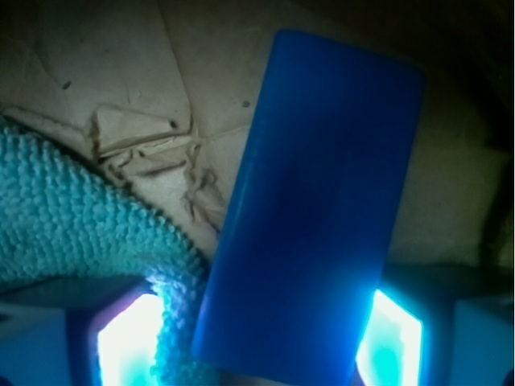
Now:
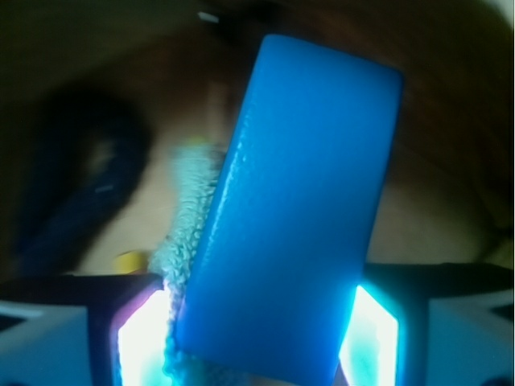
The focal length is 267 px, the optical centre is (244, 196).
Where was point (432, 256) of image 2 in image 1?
[433, 223]
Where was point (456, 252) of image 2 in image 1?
[469, 205]
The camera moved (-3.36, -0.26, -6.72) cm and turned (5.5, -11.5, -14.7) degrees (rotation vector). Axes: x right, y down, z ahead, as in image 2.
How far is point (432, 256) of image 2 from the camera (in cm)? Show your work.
In image 1: (433, 223)
Lens distortion: too large to triangulate
Estimated depth ≈ 11.8 cm
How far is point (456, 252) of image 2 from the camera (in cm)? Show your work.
In image 1: (469, 205)
Lens distortion: too large to triangulate
Estimated depth ≈ 11.7 cm
